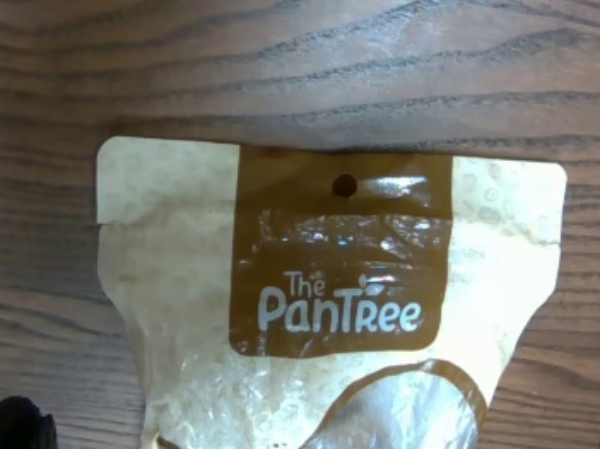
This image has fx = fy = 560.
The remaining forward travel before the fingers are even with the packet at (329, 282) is 0.08 meters.
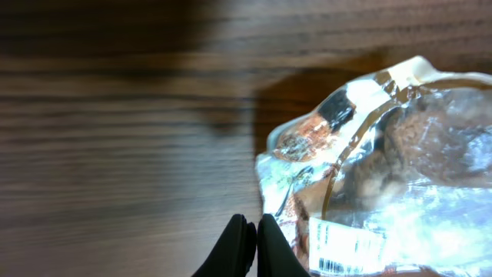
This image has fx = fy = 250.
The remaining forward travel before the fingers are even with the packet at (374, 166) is 0.03 meters.
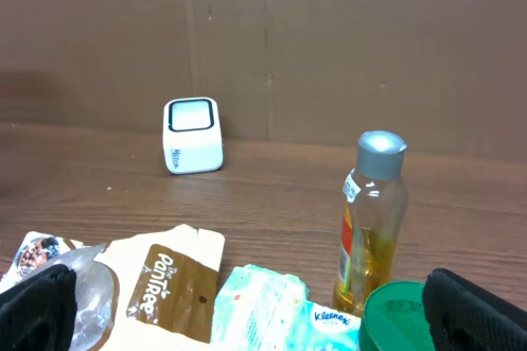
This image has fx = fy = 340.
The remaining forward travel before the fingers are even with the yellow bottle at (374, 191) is 0.13 meters.
